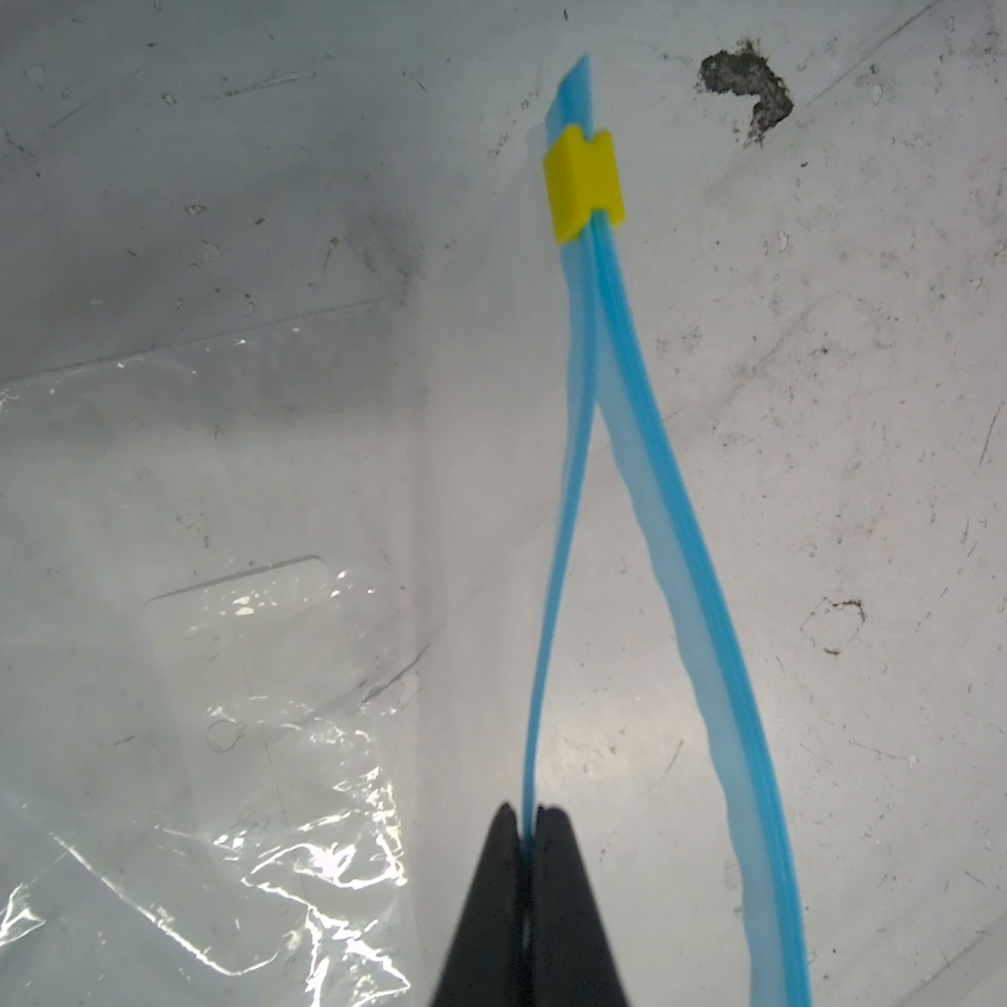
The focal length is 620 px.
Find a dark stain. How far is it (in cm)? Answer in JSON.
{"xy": [735, 71], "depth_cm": 19.0}
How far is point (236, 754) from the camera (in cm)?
18.6
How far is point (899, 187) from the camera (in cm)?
20.4
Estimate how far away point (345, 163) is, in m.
0.173
